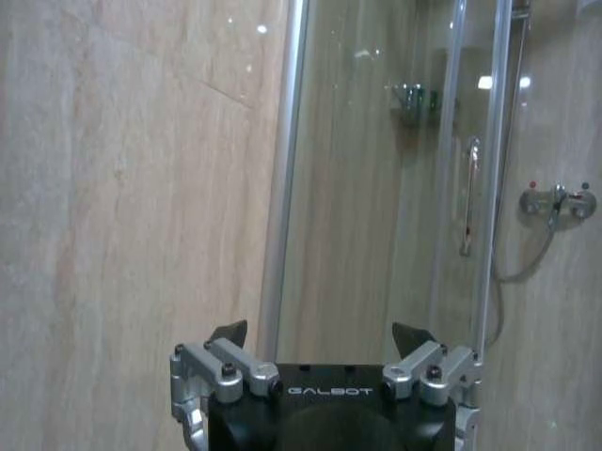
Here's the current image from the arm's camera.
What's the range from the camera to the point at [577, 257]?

1041 millimeters

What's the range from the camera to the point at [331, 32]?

784 millimeters

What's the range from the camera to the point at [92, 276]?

463 millimeters

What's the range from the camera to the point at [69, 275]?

441 millimeters

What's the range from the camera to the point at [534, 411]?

1081 millimeters

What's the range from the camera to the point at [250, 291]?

717 millimeters

